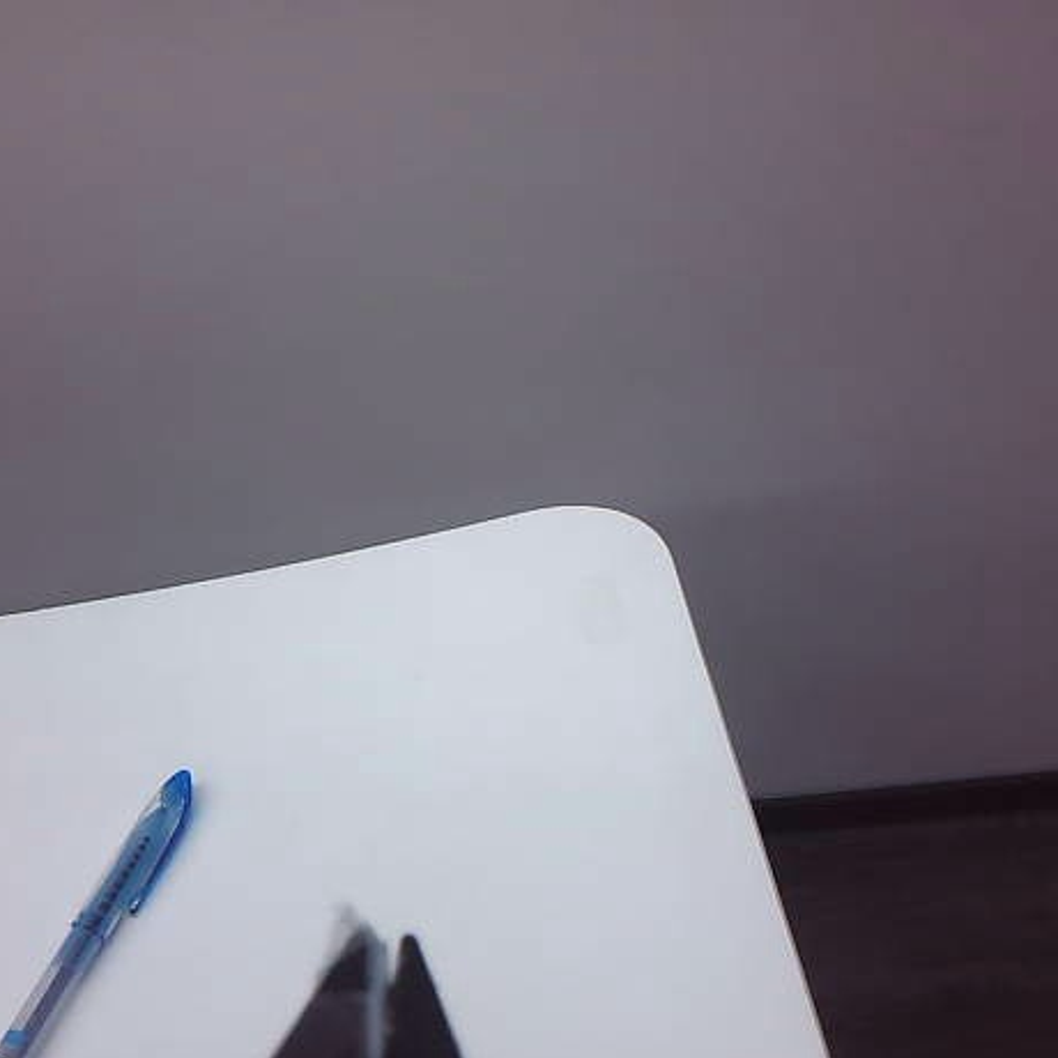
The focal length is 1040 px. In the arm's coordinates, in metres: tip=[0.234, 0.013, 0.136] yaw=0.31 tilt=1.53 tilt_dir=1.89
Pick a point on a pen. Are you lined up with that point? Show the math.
Pen: at (90, 930)
Spot straight below the gripper: below the picture
Offset right in the picture ≈ -0.150 m
Offset up in the picture ≈ 0.152 m
Picture right, in the arm's axes = (cos(yaw), sin(yaw)) = (cos(0.31), sin(0.31)) = (0.952, 0.305)
Picture up, in the arm's axes = (-sin(yaw), cos(yaw)) = (-0.305, 0.952)
Move = offset right × picture right + offset up × picture up = -0.150 × (0.952, 0.305) + 0.152 × (-0.305, 0.952) = (-0.189, 0.099) m
New position = tip + move = (0.234, 0.013) + (-0.189, 0.099) = (0.045, 0.112) m
Length of the move = √((-0.189)² + 0.099²) = 0.213 m
Lined up (within 0.02 m)? 0.213 ≥ 0.02, so no
